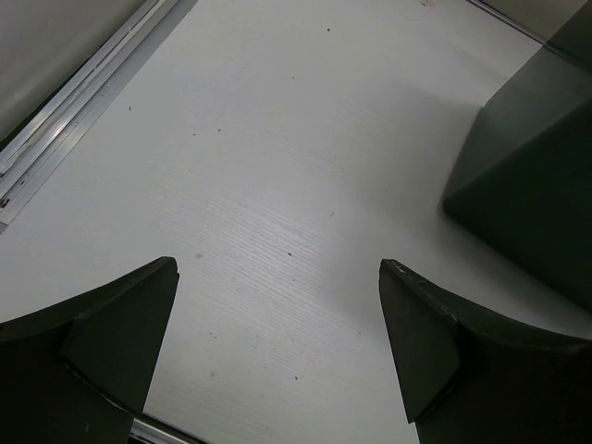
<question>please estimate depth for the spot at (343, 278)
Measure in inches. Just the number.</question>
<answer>14.4</answer>
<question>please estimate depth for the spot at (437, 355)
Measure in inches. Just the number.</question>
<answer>3.6</answer>
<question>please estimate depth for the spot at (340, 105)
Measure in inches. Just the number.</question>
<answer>17.3</answer>
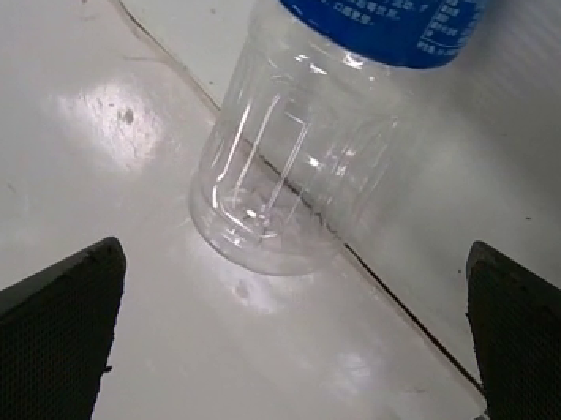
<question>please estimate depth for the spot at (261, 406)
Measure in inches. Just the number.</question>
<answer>13.4</answer>
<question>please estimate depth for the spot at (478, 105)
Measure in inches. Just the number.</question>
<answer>8.4</answer>
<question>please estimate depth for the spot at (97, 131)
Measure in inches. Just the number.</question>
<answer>13.6</answer>
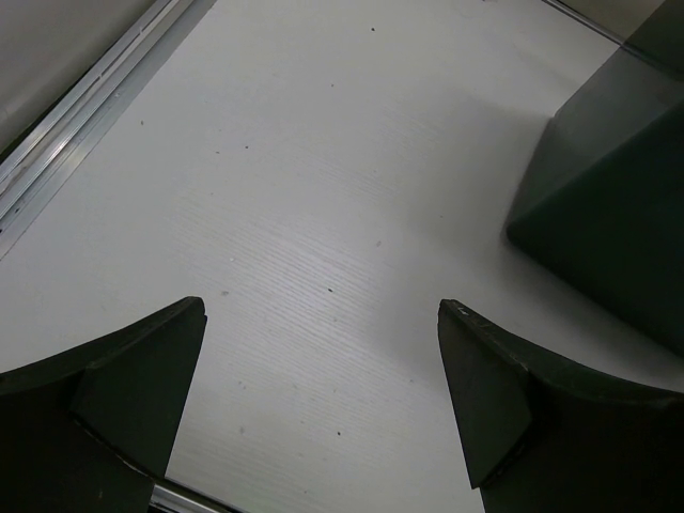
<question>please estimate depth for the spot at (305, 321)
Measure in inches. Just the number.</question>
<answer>13.6</answer>
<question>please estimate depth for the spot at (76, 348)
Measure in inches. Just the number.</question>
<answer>3.8</answer>
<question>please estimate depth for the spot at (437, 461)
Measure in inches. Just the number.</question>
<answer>13.2</answer>
